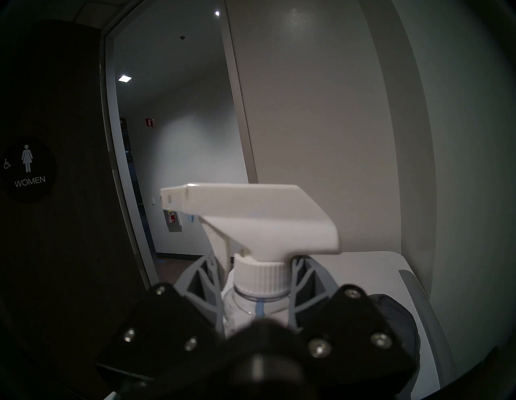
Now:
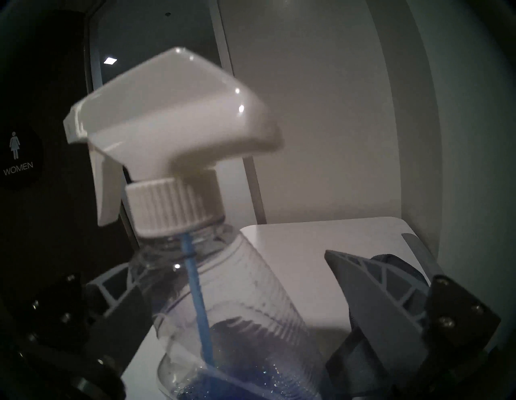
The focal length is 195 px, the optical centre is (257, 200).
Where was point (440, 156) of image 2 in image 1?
[435, 203]
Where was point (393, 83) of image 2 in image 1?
[395, 124]
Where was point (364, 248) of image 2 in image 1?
[362, 284]
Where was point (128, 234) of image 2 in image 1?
[134, 252]
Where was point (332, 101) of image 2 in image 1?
[336, 139]
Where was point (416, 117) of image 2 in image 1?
[415, 161]
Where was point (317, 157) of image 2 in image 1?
[321, 191]
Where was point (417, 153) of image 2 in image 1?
[415, 195]
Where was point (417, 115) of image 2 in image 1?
[415, 160]
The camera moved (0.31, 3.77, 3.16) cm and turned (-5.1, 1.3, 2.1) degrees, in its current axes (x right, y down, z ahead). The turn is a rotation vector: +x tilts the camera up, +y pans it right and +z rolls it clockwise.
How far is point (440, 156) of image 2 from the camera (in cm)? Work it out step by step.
Same point in image 1: (435, 203)
Lens distortion: too large to triangulate
Depth ≈ 26.0 cm
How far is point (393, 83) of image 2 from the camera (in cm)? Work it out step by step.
Same point in image 1: (395, 124)
Lens distortion: too large to triangulate
Depth ≈ 42.6 cm
